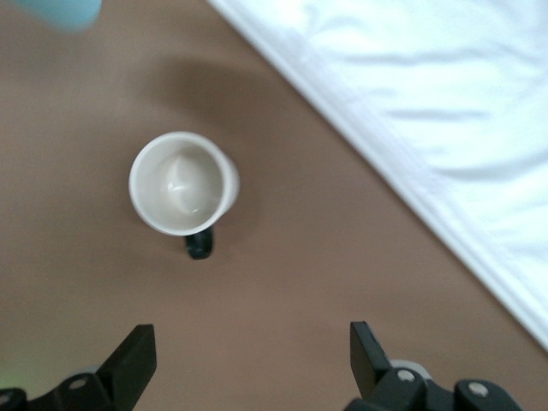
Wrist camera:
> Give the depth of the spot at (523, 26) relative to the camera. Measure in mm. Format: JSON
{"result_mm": 362}
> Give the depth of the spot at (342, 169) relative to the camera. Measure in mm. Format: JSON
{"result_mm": 378}
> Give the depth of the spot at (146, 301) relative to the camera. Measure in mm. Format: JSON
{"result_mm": 396}
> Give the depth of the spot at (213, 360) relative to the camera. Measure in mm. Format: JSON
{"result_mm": 397}
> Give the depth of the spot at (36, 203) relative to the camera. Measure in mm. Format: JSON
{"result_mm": 394}
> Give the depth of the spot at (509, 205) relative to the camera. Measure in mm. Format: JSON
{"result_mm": 375}
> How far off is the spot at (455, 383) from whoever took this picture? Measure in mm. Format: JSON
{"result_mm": 387}
